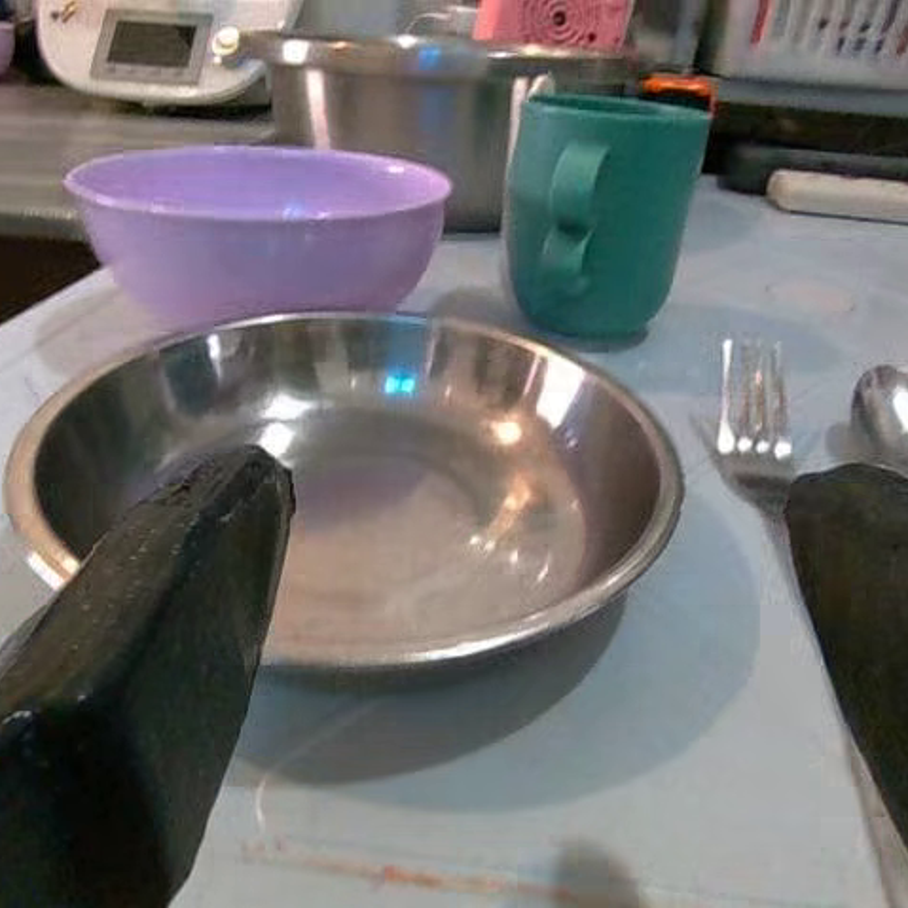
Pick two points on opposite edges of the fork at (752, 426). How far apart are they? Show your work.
Real size ≈ 2.4 cm
Endpoints: (719, 426), (789, 426)
Apparent size = 789 - 719 = 70 px
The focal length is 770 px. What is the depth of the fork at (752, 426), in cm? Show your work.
Depth = focal length × real size / apparent size = 770 × 2.4 / 70 = 26.4 cm
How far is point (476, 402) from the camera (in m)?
0.249
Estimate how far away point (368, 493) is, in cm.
21.7
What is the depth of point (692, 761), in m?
0.152
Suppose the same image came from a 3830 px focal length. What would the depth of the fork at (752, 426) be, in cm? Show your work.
Depth = focal length × real size / apparent size = 3830 × 2.4 / 70 = 131.3 cm
